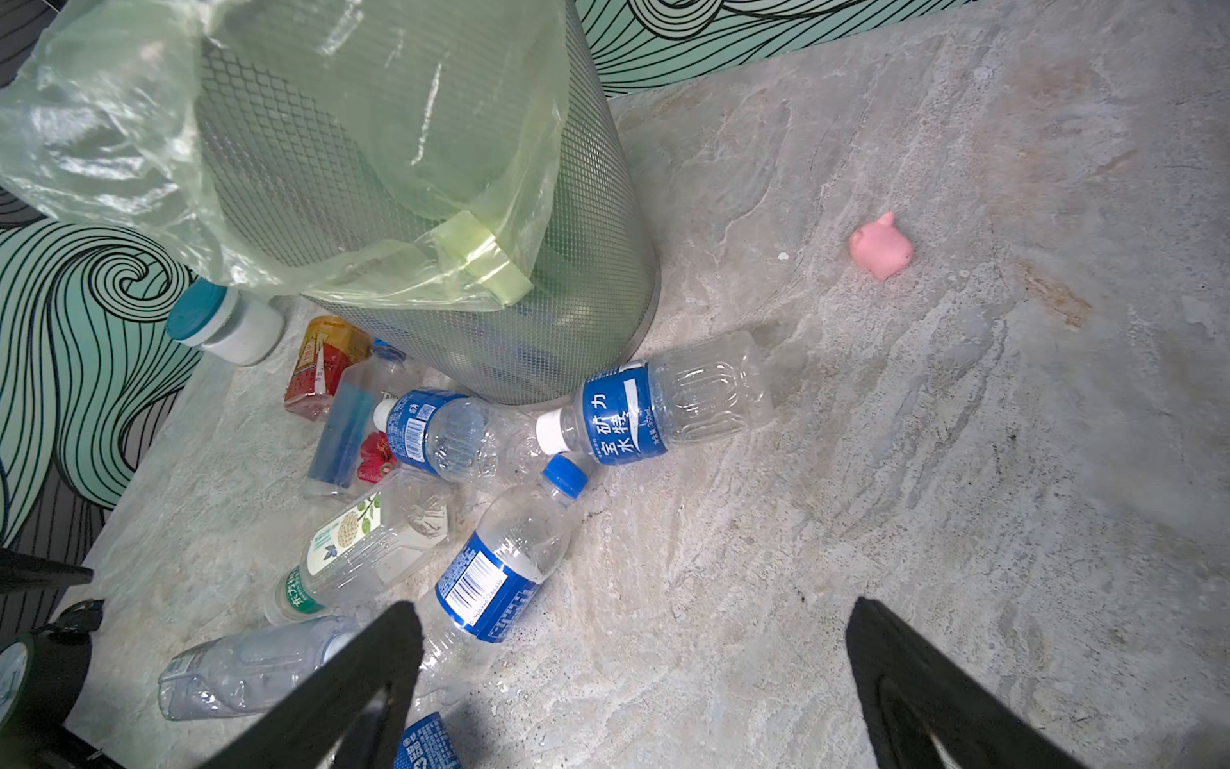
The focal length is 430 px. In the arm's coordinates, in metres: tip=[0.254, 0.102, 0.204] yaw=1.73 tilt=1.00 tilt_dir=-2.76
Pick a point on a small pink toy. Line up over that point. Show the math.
Small pink toy: pixel (881, 249)
Spot straight below the gripper: (736, 627)
Error right in the picture ~ 0.128 m
Error up in the picture ~ 0.217 m
Picture right, in the arm's axes = (cos(yaw), sin(yaw)) = (cos(1.73), sin(1.73)) = (-0.159, 0.987)
Picture up, in the arm's axes = (-sin(yaw), cos(yaw)) = (-0.987, -0.159)
Move = error right * picture right + error up * picture up = 0.128 * (-0.159, 0.987) + 0.217 * (-0.987, -0.159) = (-0.235, 0.092) m
Target = tip + move = (0.254, 0.102) + (-0.235, 0.092) = (0.019, 0.194) m
Distance to move = sqrt((-0.235)**2 + 0.092**2) = 0.252 m
Lined up before moving (within 0.02 m)? 0.252 >= 0.02, so no
